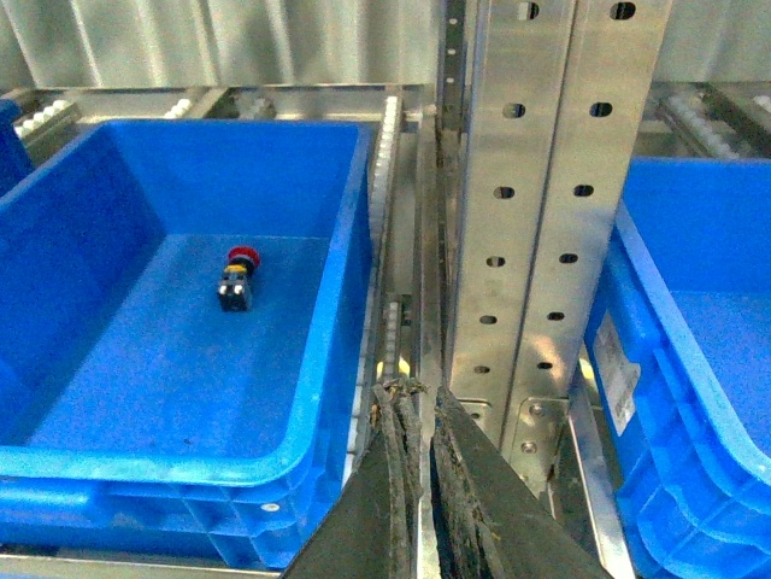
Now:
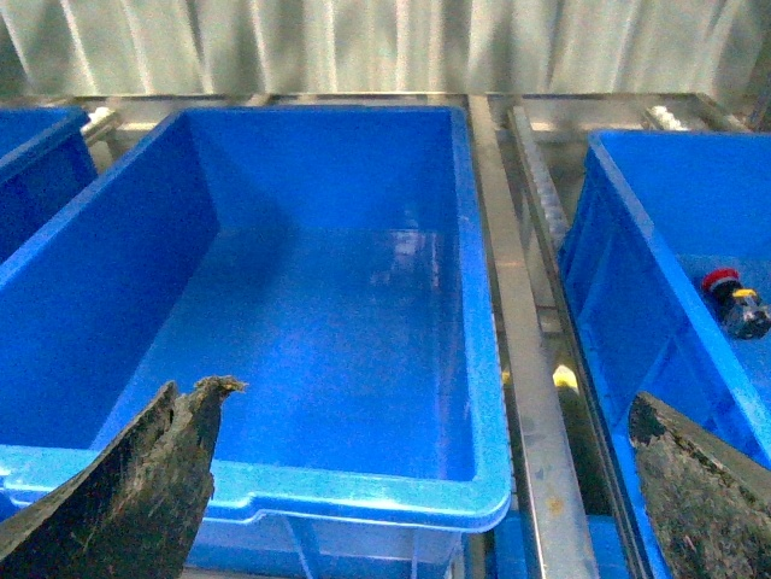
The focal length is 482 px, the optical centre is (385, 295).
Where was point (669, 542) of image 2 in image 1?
on the gripper
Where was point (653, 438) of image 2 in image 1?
on the gripper
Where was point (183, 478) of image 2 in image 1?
on the gripper
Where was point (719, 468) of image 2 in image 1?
on the gripper
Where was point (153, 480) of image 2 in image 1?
on the gripper
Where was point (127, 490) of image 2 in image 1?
on the gripper
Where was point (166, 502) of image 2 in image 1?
on the gripper
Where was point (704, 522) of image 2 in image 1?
on the gripper
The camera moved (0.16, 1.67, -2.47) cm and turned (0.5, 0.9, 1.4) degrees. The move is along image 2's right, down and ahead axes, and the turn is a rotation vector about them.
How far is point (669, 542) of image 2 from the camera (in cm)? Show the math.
Same point in image 1: it moves with the camera, so can't triangulate
Estimated depth ~ 8.7 cm
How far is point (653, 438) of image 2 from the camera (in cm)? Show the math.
Same point in image 1: it moves with the camera, so can't triangulate
Estimated depth ~ 9.1 cm
